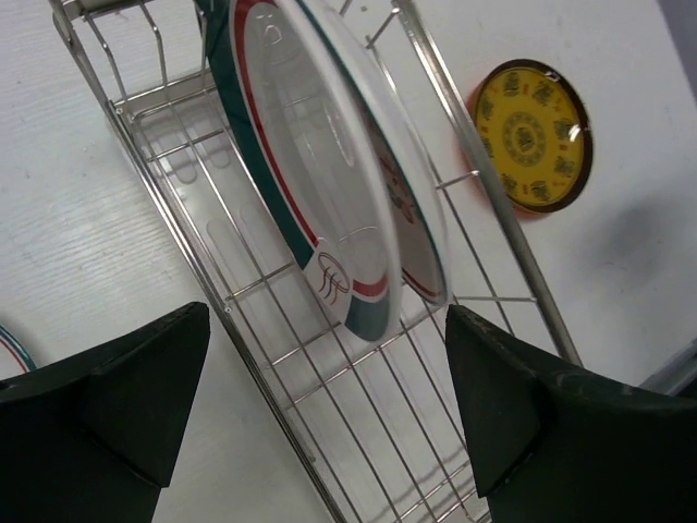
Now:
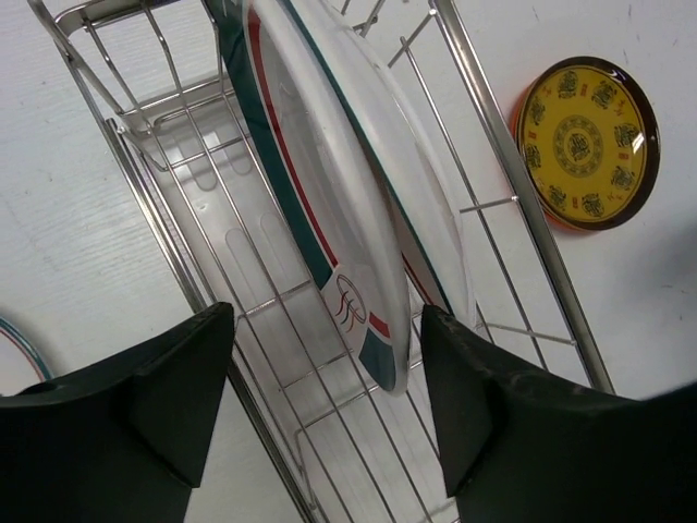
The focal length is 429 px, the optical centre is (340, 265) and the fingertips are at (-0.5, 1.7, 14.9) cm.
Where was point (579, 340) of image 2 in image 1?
[539, 297]
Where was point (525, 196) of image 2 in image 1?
[488, 178]
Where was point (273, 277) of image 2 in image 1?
[257, 260]
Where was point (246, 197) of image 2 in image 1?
[225, 189]
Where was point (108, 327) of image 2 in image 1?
[91, 320]
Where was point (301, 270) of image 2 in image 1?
[280, 255]
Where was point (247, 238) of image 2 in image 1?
[228, 226]
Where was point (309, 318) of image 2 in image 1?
[292, 298]
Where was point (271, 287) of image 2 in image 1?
[256, 269]
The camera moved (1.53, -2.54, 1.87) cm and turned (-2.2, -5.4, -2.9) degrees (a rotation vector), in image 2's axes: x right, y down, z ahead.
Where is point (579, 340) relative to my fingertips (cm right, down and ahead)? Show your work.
In image 1: (539, 297)
Lens distortion: small
With the camera's turn undone = (539, 297) rotated by (2.2, 5.4, 2.9) degrees = (588, 293)
Disparity in y = 293 - 340 = -47 px
Pixels from centre = 293 - 265 = 28 px
Depth = (focal length × move down - pixels from centre × move ahead) / disparity = (429 × (-2.54) - 28 × 1.87) / (-47) = (-1089.66 - 52.36) / (-47) = -1142.02 / (-47) = 24.3 cm
Right of the camera ≈ 13.7 cm
Down from the camera ≈ 4.3 cm
From the fingertips = (right, down, depth) - fingertips = (13.7, 4.3, 24.3) - (-0.5, 1.7, 14.9) = (14.2, 2.6, 9.4) cm
Between the fingers? no
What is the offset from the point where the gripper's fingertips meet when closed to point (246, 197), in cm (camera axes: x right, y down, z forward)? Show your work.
In image 1: (225, 189)
Lens distortion: small
With the camera's turn undone = (225, 189) rotated by (2.2, 5.4, 2.9) degrees = (271, 169)
Disparity in y = 169 - 197 = -28 px
Pixels from centre = 169 - 265 = -96 px
Depth = (focal length × move down - pixels from centre × move ahead) / disparity = (429 × (-2.54) - (-96) × 1.87) / (-28) = (-1089.66 - (-179.52)) / (-28) = -910.14 / (-28) = 32.5 cm
Right of the camera = (x - centre x) × depth / focal length = (246 - 340) × 32.5 / 429 = -7.1 cm
Down from the camera = (y - centre y) × depth / focal length = (197 - 265) × 32.5 / 429 = -5.2 cm
From the fingertips = (right, down, depth) - fingertips = (-7.1, -5.2, 32.5) - (-0.5, 1.7, 14.9) = (-6.6, -6.9, 17.6) cm
Between the fingers? no
